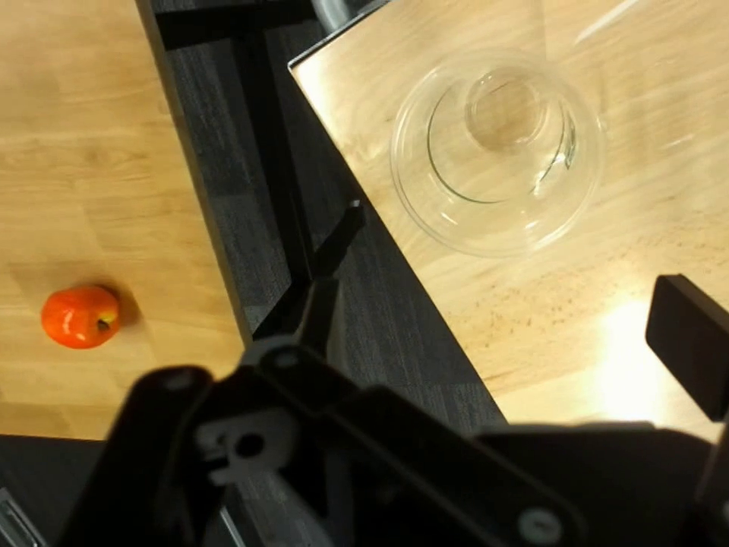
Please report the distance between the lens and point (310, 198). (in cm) Around 138.8cm
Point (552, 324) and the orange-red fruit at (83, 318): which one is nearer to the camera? Point (552, 324)
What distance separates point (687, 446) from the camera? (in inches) Around 3.3in
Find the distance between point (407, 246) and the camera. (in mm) Around 403mm
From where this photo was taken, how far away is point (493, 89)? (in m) Around 0.336m
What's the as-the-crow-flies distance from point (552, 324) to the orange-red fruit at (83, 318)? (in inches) Around 21.1in
